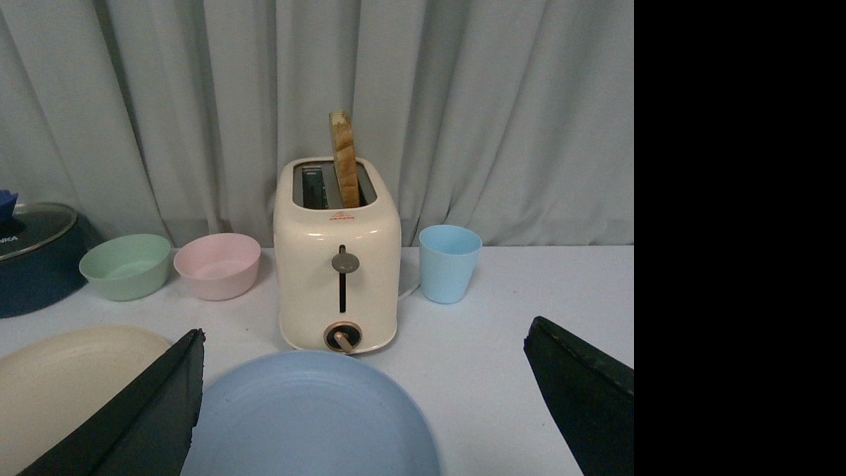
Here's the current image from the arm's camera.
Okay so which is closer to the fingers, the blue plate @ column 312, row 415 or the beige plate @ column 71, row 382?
The blue plate
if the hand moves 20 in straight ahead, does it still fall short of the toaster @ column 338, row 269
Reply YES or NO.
NO
